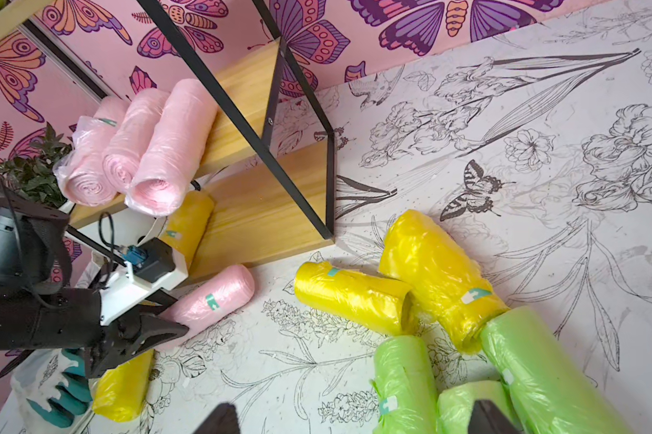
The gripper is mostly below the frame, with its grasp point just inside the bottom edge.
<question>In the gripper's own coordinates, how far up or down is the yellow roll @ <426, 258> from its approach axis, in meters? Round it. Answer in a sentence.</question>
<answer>The gripper's vertical error to the yellow roll @ <426, 258>, expressed in its own frame, is 0.09 m down.</answer>
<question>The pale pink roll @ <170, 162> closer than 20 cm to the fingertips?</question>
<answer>no</answer>
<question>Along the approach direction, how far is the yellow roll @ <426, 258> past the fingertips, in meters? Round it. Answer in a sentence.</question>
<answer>The fingertips would draw level with the yellow roll @ <426, 258> after a forward move of 0.23 m.</answer>
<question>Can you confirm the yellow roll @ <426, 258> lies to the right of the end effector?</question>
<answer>yes</answer>
